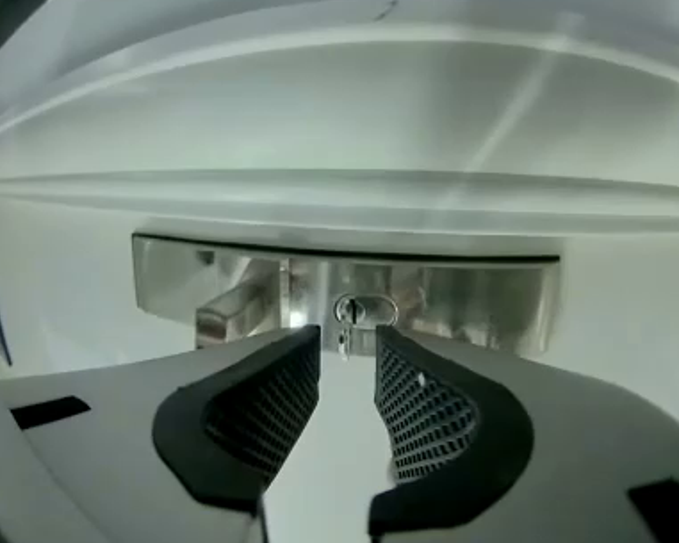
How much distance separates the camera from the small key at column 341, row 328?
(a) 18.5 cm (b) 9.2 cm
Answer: a
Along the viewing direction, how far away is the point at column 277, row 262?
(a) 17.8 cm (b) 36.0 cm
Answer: a
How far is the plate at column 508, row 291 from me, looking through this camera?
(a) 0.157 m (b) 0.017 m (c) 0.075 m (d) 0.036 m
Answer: a
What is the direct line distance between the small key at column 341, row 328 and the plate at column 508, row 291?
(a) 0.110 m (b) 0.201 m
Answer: a
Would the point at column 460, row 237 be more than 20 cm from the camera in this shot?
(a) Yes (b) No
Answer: b
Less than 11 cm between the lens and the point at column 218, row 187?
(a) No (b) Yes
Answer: a
